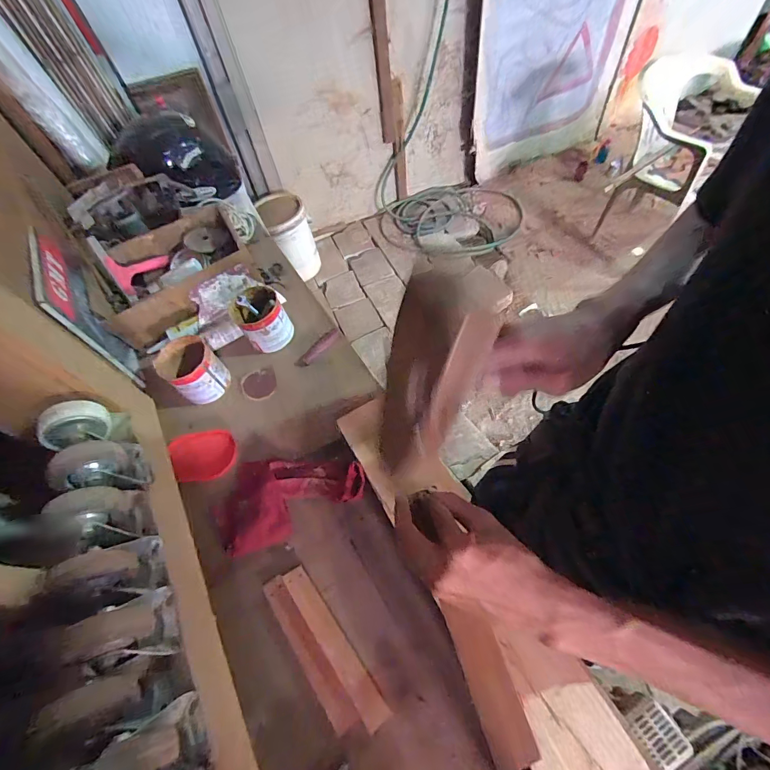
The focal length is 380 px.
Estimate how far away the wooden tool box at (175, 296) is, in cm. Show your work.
Edges: (108, 323), (232, 220)
Actual size: about 37.9 cm
Size in pixels = sqrt((232 - 108)^2 + (323 - 220)^2) = 161 px
Depth = focal length * actual size / size in pixels = 380 * 37.9 / 161 = 89.5 cm
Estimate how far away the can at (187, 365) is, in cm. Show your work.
Edges: (167, 344), (221, 397)
Actual size: about 16.1 cm
Size in pixels = sqrt((221 - 167)^2 + (397 - 344)^2) = 76 px
Depth = focal length * actual size / size in pixels = 380 * 16.1 / 76 = 80.5 cm
